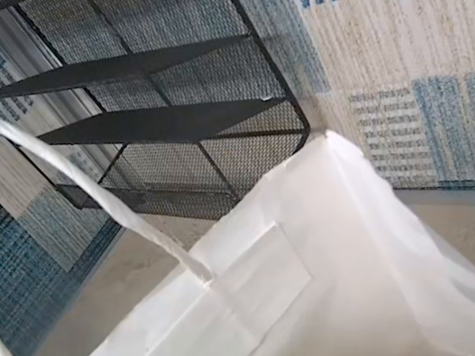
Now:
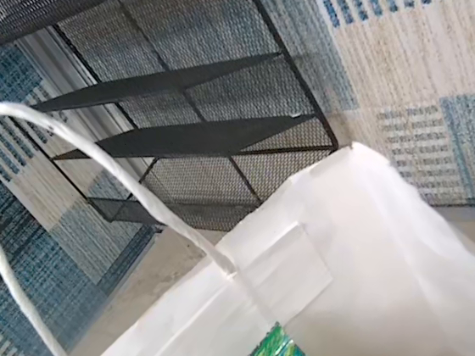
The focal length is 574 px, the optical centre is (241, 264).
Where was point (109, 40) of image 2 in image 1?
[74, 20]
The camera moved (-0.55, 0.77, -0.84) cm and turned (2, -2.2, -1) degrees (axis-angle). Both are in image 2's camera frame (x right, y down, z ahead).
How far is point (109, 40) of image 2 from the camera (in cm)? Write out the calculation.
In image 1: (74, 20)
Lens distortion: small, but non-square pixels can throw off triangulation
Estimated depth ~ 70.8 cm
